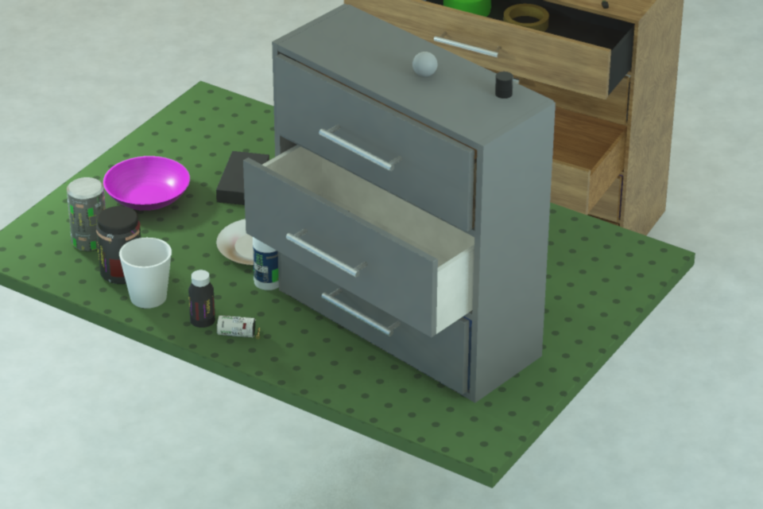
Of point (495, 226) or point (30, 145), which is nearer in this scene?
point (495, 226)

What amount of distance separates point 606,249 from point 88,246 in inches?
36.67

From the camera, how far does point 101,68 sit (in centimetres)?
609.5

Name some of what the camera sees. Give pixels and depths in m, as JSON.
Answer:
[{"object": "cup", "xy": [146, 270], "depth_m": 4.067}, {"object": "battery", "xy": [236, 326], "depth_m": 4.043}]

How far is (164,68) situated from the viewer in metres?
6.096

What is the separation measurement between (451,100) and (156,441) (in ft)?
4.722

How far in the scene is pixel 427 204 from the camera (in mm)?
3762

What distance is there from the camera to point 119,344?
5.156 metres

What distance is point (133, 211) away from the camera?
13.623 feet

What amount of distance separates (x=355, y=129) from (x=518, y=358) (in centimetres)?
49.0

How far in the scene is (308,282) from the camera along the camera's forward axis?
4.080 metres

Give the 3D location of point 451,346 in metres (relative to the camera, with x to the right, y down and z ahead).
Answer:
(0.114, 0.150, 3.879)

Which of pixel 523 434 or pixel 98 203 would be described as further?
pixel 98 203

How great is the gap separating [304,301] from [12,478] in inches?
39.00

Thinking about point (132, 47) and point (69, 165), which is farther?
point (132, 47)

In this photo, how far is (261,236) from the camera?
3.977m

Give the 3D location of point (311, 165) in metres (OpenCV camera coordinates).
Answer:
(-0.120, -0.151, 4.047)

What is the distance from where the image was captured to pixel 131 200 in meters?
4.393
